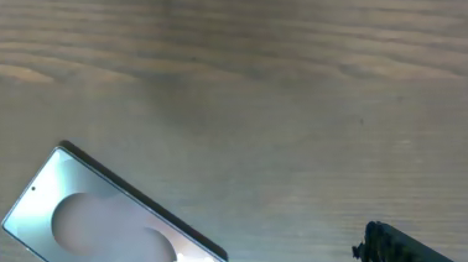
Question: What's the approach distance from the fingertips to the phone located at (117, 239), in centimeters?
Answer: 15.5 cm

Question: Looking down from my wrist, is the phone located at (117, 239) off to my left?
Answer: yes

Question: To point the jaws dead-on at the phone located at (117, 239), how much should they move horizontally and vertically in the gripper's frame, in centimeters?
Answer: 5.2 cm left, 15.2 cm down

